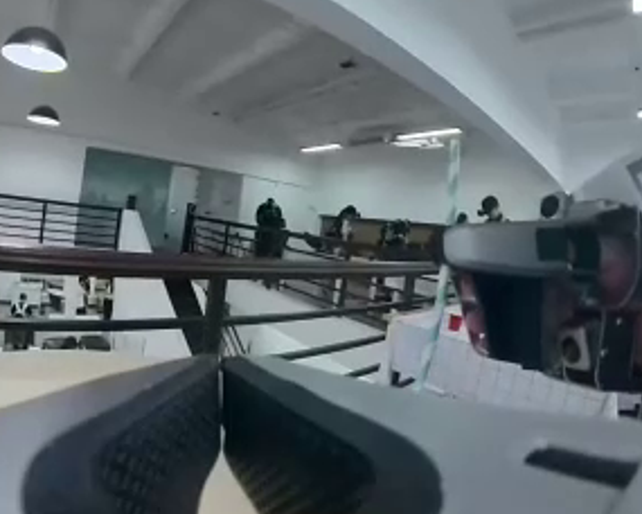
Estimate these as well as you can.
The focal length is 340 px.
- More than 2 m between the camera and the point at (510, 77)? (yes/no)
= yes
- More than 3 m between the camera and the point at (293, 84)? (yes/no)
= yes
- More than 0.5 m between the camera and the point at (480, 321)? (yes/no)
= no
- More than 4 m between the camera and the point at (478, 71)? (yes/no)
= no
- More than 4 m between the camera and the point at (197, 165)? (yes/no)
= yes
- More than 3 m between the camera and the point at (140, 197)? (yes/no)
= yes
